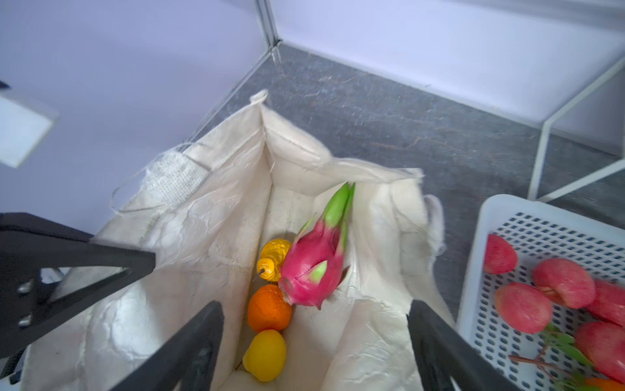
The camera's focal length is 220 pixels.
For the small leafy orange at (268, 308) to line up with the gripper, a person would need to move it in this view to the right.
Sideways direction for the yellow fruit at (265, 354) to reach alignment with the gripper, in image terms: right.
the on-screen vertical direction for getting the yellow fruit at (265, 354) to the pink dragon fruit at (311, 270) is up
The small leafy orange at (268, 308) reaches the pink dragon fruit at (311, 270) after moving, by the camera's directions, 2.6 inches right, 2.7 inches up and 1.6 inches back.
